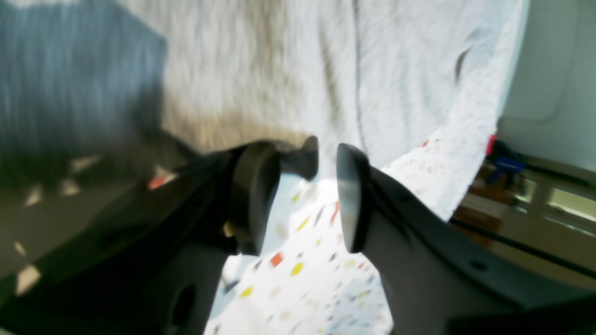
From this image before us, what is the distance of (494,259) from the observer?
56 mm

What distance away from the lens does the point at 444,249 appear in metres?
0.059

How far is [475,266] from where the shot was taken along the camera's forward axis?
56 mm

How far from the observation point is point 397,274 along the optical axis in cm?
7.4

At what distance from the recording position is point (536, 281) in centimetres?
5.0
